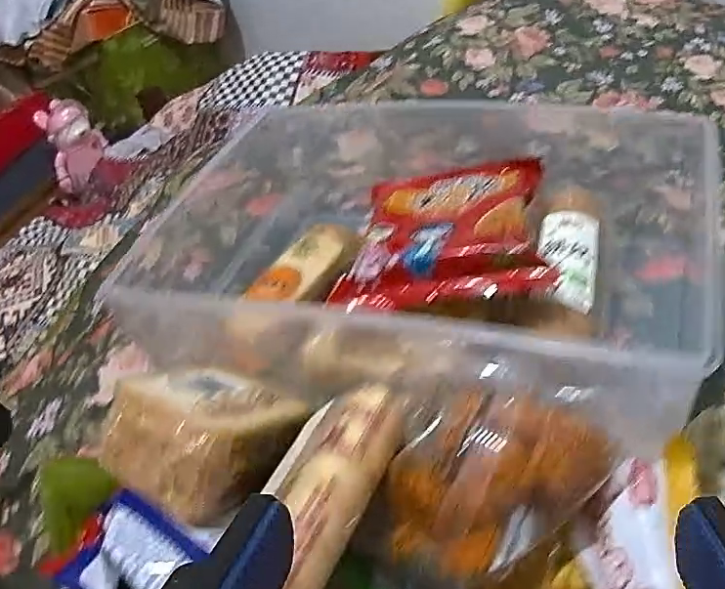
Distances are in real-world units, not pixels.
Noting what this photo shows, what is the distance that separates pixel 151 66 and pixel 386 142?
1510 mm

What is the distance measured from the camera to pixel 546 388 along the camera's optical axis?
0.186 metres

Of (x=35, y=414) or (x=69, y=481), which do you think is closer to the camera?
(x=69, y=481)

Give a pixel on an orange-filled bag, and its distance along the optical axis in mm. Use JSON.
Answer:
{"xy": [500, 480], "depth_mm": 162}

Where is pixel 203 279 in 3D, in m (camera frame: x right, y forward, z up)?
(-0.086, 0.319, 0.009)

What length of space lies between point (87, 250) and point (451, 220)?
70.4 centimetres

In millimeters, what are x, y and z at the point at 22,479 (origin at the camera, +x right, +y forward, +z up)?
(-194, 288, -94)

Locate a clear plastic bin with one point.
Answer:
[703,253]

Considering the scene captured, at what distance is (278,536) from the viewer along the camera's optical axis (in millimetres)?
102

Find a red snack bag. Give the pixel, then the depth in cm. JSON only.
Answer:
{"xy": [460, 223], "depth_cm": 25.7}

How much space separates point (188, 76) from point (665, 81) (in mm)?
1479

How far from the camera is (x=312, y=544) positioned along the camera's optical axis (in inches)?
6.17

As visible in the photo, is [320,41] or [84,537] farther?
[320,41]

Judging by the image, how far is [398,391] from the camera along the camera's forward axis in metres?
0.200

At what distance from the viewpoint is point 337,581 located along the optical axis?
177 millimetres

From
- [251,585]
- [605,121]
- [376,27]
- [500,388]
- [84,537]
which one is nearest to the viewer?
[251,585]

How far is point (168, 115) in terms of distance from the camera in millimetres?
1266

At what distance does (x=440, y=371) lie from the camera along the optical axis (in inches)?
8.04

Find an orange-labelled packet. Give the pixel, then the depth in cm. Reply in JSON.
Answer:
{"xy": [293, 273], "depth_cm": 30.9}

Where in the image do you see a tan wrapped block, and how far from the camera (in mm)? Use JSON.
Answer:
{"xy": [197, 430], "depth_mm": 193}

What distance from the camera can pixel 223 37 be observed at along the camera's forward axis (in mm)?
1759

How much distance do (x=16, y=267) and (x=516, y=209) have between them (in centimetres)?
92.0
